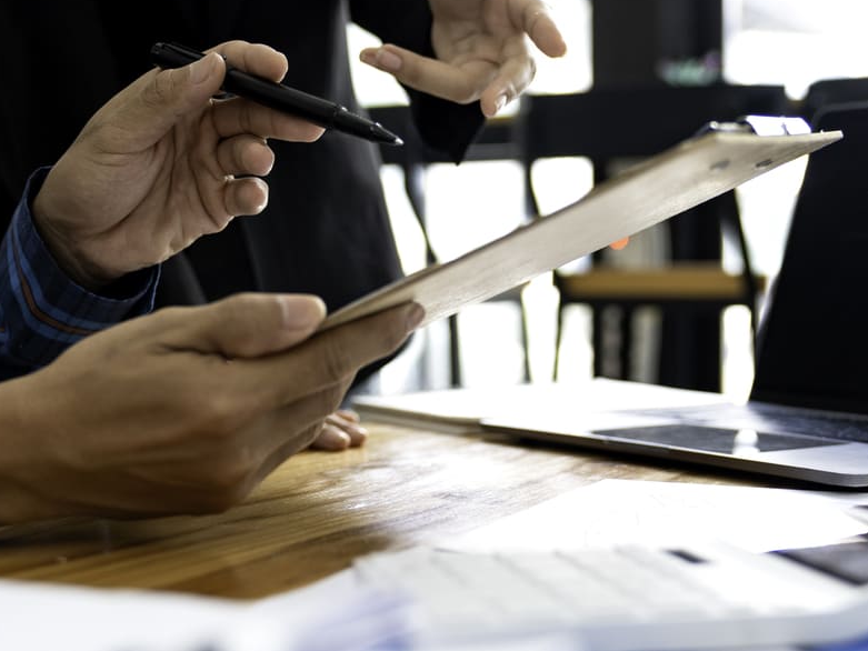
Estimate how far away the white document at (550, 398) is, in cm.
109.0
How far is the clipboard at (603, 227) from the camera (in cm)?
59.1
